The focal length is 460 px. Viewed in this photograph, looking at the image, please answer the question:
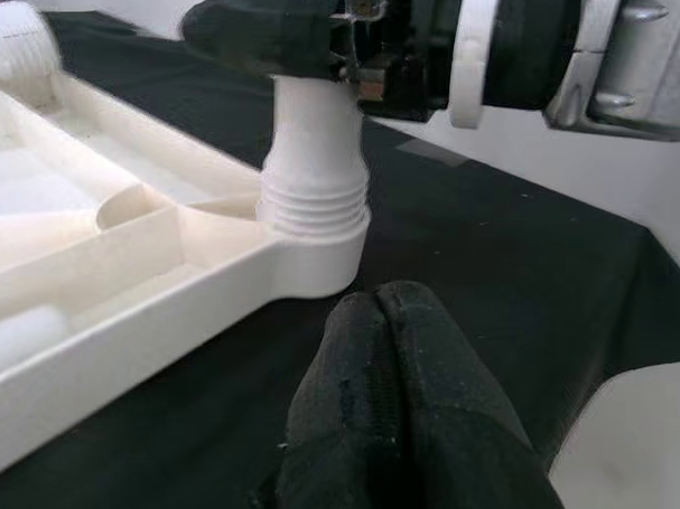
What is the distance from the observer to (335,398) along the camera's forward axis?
6.3 centimetres

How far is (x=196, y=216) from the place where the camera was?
0.218m

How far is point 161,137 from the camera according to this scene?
30.8 centimetres

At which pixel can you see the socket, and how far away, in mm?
(311, 228), 202 mm

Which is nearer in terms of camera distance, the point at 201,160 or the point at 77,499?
the point at 77,499

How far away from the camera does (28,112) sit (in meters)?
0.307

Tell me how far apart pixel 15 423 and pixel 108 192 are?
0.150 metres

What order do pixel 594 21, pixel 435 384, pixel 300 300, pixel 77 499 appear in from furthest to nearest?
pixel 300 300 → pixel 77 499 → pixel 594 21 → pixel 435 384

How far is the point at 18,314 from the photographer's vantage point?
17.8cm

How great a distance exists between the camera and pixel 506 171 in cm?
40.5

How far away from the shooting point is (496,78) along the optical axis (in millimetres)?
135

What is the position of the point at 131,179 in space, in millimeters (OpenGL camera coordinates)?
(-113, 41, -247)

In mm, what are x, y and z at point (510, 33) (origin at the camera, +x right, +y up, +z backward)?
(48, 62, -126)

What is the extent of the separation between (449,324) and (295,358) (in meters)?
0.140

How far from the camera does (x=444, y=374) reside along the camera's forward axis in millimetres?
65

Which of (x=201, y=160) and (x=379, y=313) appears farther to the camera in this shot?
(x=201, y=160)

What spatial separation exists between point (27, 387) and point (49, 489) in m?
0.037

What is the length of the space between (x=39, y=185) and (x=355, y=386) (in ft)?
0.971
